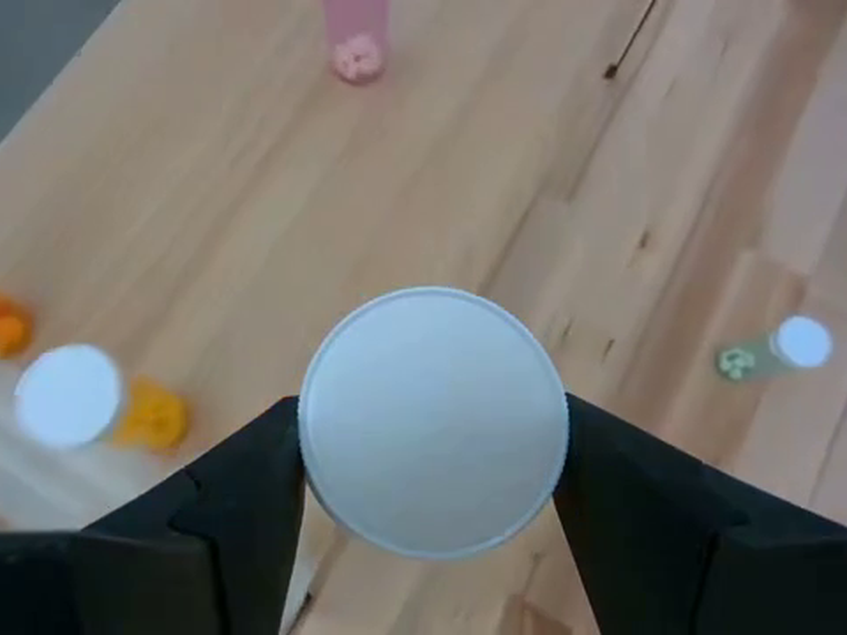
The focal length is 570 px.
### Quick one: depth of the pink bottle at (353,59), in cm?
23

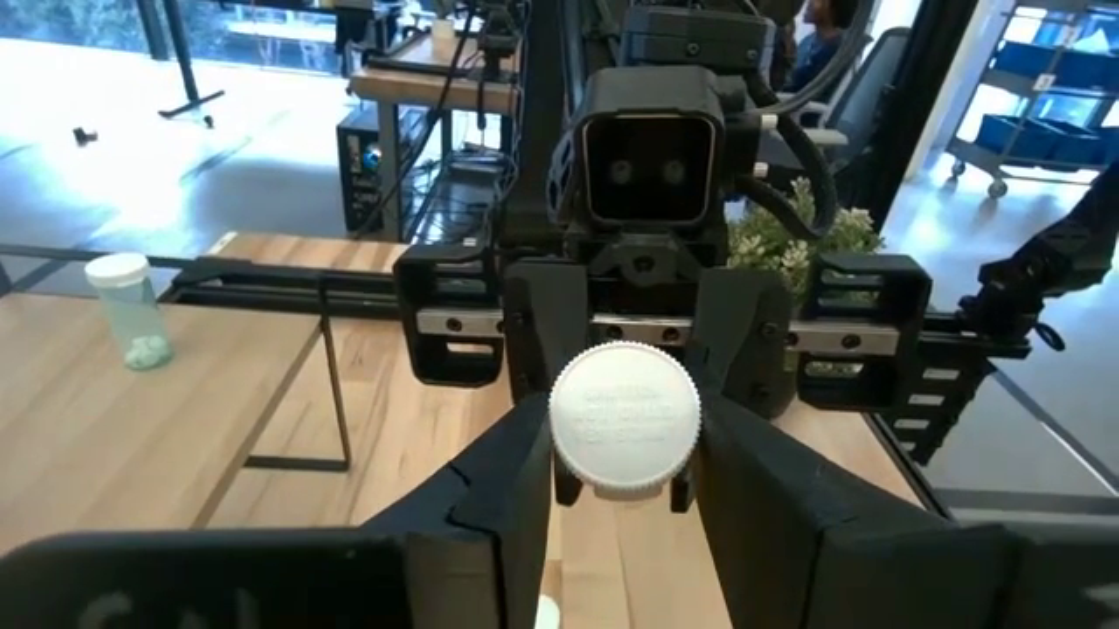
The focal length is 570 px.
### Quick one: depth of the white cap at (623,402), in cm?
10

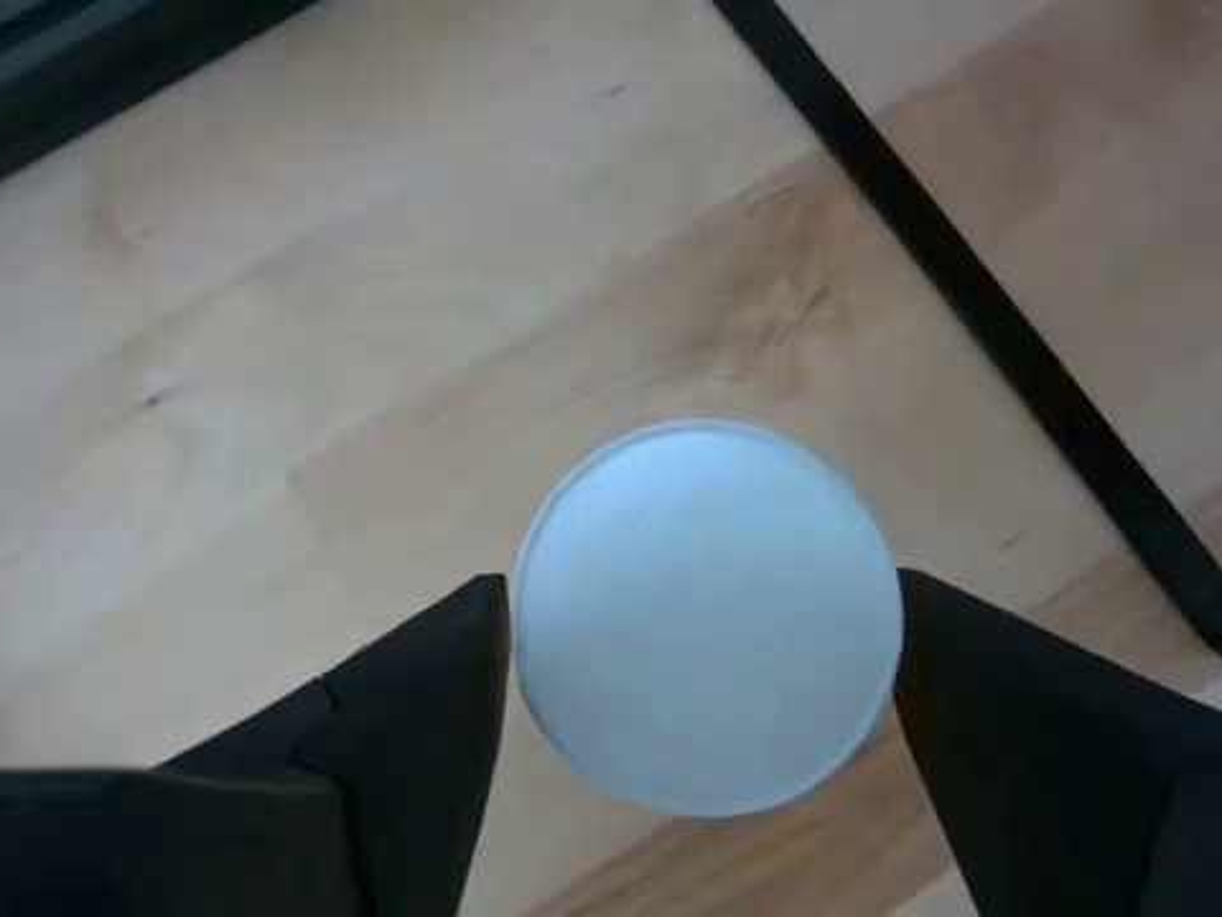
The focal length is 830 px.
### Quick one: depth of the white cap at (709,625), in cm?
9

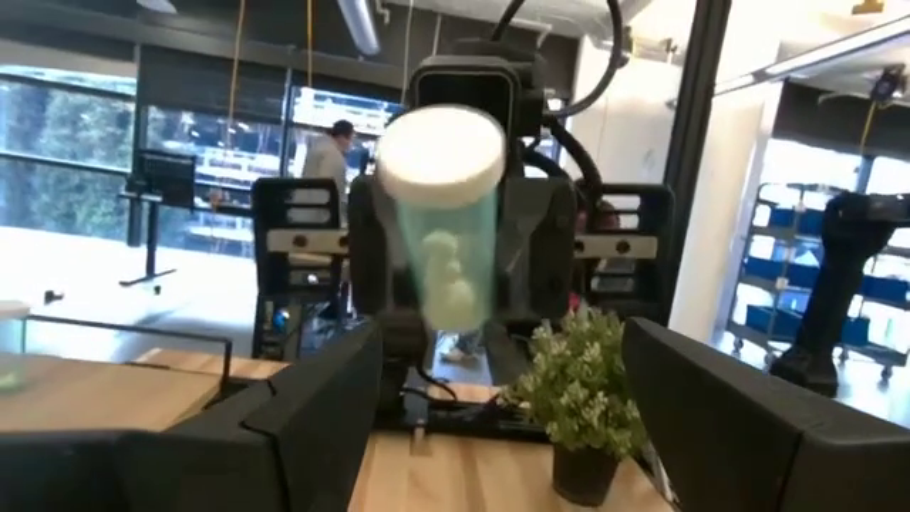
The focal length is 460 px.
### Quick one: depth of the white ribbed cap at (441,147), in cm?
10

